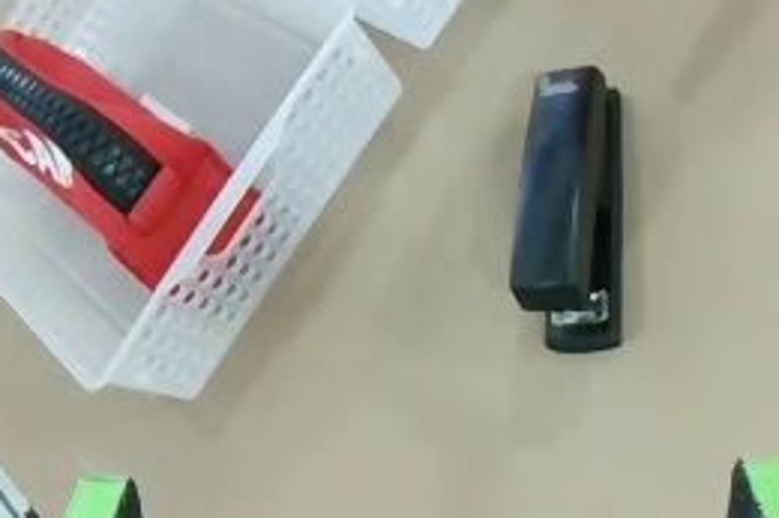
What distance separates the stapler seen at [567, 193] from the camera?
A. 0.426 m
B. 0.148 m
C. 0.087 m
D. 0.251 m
A
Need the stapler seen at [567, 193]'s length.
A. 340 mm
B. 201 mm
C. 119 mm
C
